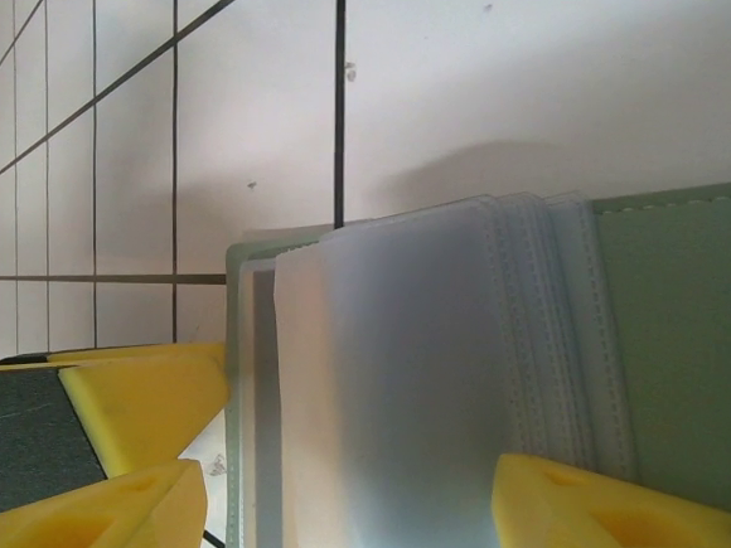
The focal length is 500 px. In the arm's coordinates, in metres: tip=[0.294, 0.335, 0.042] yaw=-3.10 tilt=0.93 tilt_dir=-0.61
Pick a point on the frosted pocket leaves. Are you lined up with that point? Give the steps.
Frosted pocket leaves: pixel (415, 394)
Going straight down, the gripper lands at: (368, 476)
Gap right in the image ≈ 0.009 m
Gap up in the image ≈ 0.016 m
Image right, in the arm's axes = (cos(yaw), sin(yaw)) = (cos(-3.10), sin(-3.10)) = (-0.999, -0.042)
Image up, in the arm's axes = (-sin(yaw), cos(yaw)) = (0.042, -0.999)
Move = gap right × image right + gap up × image up = 0.009 × (-0.999, -0.042) + 0.016 × (0.042, -0.999) = (-0.008, -0.016) m
New position = tip + move = (0.294, 0.335) + (-0.008, -0.016) = (0.286, 0.319) m
Distance to move = √((-0.008)² + (-0.016)²) = 0.018 m
Lined up (within 0.02 m)? 0.018 < 0.02, so yes
